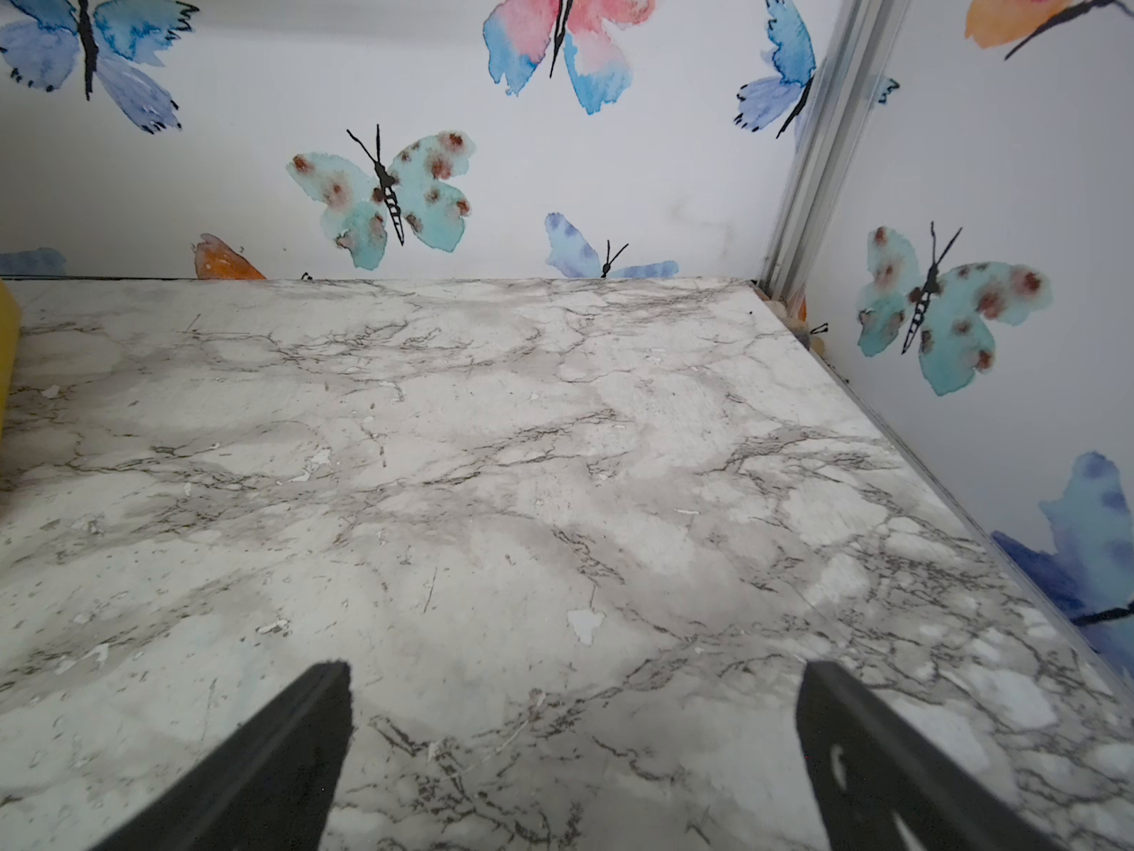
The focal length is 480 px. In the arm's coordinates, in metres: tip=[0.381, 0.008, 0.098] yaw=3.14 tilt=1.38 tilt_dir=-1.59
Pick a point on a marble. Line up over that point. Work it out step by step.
Marble: pixel (555, 498)
Going straight down, the gripper lands at: (544, 835)
Gap right in the picture ≈ 0.001 m
Gap up in the picture ≈ 0.131 m
Picture right, in the arm's axes = (cos(yaw), sin(yaw)) = (cos(3.14), sin(3.14)) = (-1.000, 0.002)
Picture up, in the arm's axes = (-sin(yaw), cos(yaw)) = (-0.002, -1.000)
Move = gap right × picture right + gap up × picture up = 0.001 × (-1.000, 0.002) + 0.131 × (-0.002, -1.000) = (-0.001, -0.131) m
Target = tip + move = (0.381, 0.008) + (-0.001, -0.131) = (0.380, -0.123) m
Distance to move = √((-0.001)² + (-0.131)²) = 0.131 m
Lined up already (within 0.02 m)? 0.131 ≥ 0.02, so no
